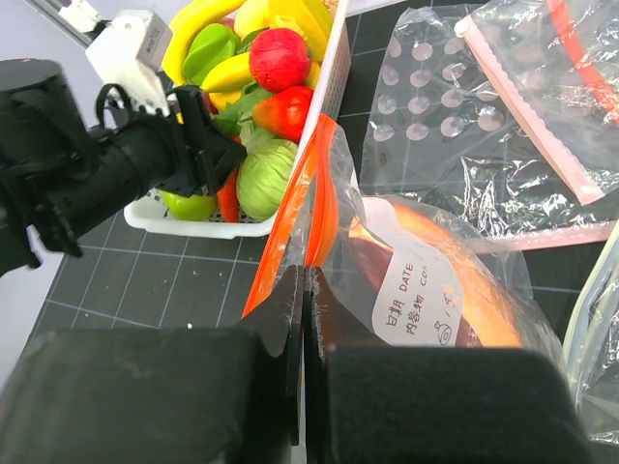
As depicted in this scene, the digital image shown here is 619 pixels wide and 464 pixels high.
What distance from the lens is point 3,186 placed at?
0.788 feet

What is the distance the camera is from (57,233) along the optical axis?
0.27 m

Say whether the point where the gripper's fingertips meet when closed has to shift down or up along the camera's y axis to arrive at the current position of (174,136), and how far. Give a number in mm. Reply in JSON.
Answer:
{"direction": "up", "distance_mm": 98}

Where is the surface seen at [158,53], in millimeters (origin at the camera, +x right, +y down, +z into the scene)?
(-121, -141, 296)

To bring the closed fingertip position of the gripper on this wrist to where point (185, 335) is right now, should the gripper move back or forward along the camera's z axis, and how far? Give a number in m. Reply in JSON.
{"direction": "back", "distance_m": 0.114}

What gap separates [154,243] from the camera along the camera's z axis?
603 millimetres

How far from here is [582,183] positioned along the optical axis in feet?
1.00

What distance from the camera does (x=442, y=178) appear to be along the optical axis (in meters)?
0.41

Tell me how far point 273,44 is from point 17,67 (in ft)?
0.81

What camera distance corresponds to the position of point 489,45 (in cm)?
40.1

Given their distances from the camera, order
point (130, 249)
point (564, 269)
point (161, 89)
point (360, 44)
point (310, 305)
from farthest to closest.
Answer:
point (130, 249)
point (360, 44)
point (564, 269)
point (161, 89)
point (310, 305)

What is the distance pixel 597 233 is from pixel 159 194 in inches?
19.45

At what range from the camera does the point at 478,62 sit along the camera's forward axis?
0.44 metres

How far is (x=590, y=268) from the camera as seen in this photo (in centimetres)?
31.7

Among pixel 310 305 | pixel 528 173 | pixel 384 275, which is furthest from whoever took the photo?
pixel 528 173

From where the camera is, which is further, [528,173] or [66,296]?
[66,296]

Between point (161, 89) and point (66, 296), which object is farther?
point (66, 296)

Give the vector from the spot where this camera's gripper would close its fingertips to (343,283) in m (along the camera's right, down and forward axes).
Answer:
(0.016, 0.003, 0.005)

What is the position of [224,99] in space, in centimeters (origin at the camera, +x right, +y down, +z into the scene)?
(-11.3, -17.4, 49.5)

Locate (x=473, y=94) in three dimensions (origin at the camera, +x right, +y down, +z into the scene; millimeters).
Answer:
(186, -157, 430)

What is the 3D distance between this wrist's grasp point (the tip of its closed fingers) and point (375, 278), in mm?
31

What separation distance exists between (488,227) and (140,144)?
12.74 inches

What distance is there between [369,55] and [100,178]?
16.19 inches

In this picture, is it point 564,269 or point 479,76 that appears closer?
point 564,269

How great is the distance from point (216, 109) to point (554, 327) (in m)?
0.45

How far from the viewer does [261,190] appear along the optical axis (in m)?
0.40

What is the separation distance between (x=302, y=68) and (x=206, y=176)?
0.532 ft
